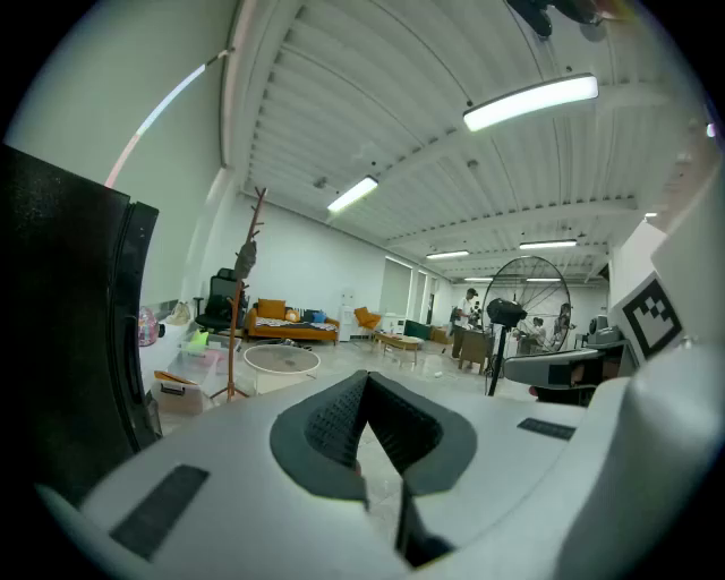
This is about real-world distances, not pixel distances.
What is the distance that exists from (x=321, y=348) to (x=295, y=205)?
3.090 m

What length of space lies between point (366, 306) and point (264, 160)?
4068 millimetres

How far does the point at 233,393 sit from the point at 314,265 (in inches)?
124.58

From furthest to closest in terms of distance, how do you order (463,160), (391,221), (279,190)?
(391,221) → (279,190) → (463,160)

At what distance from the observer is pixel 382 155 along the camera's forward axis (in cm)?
199.1

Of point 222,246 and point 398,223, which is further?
point 398,223

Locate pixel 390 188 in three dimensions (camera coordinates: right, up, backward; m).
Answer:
(0.421, 1.648, -2.667)

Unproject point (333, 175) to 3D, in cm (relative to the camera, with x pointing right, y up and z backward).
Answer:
(-52.6, 182.8, -251.9)

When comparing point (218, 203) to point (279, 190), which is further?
point (279, 190)

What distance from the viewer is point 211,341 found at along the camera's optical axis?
160.2cm

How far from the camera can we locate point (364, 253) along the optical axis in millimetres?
4750

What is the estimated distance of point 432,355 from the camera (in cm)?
382.6

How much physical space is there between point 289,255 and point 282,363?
8.591ft

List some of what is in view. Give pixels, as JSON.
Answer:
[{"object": "fridge", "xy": [64, 339]}]

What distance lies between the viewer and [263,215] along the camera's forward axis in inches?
123.81

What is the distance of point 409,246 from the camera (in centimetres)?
507.4

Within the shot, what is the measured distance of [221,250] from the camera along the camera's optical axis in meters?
2.662

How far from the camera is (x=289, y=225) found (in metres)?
3.498
